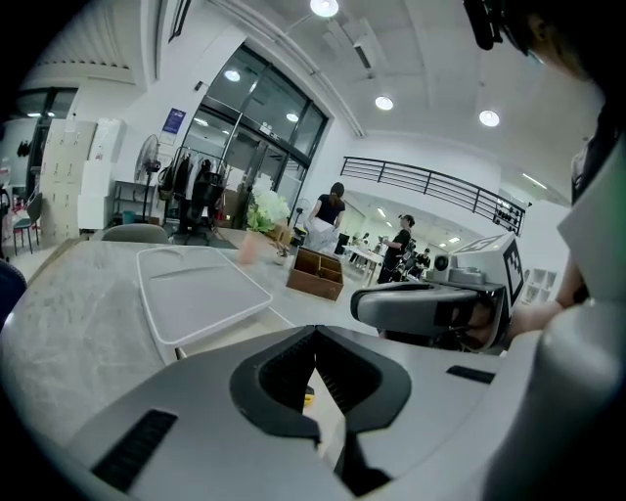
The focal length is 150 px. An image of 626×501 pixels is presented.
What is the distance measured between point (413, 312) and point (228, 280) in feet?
1.005

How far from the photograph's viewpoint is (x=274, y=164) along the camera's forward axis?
3.686 meters

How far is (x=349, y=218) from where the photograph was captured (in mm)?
5946

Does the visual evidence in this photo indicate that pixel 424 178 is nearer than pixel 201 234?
No

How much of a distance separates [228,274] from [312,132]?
5407mm

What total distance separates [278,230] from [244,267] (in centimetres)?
353.1

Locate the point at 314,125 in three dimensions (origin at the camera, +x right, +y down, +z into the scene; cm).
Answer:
(8.7, -410.6, 393.0)

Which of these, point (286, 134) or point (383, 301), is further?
point (286, 134)

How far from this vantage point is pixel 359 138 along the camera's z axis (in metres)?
4.765

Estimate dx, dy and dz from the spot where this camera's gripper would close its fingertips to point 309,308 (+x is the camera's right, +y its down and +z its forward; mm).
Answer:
(-15, 119, 319)

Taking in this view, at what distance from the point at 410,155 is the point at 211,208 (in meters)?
5.664

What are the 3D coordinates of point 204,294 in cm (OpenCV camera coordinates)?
(-18.1, 7.1, 21.3)

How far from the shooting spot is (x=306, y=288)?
50.6 centimetres

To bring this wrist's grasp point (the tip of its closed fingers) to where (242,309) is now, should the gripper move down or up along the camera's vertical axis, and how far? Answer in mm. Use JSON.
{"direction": "down", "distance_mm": 40}

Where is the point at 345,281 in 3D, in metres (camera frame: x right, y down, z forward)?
(0.179, 0.155, 0.757)

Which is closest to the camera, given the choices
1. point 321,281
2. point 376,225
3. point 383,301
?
point 383,301

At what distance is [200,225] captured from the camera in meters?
1.991

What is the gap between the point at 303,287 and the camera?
50.4cm

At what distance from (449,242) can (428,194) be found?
253.4 centimetres

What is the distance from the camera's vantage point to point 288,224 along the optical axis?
472.5cm

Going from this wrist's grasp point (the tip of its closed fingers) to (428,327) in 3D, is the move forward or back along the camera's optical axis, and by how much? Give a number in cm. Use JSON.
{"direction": "back", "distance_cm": 2.5}

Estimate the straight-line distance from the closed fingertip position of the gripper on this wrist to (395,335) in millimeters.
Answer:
74

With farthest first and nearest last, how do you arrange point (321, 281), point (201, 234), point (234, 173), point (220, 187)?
point (234, 173), point (201, 234), point (220, 187), point (321, 281)

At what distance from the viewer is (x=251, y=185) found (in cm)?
348.7

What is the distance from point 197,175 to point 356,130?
18.091 ft

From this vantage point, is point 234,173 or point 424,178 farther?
point 424,178

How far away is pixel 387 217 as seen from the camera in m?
5.471
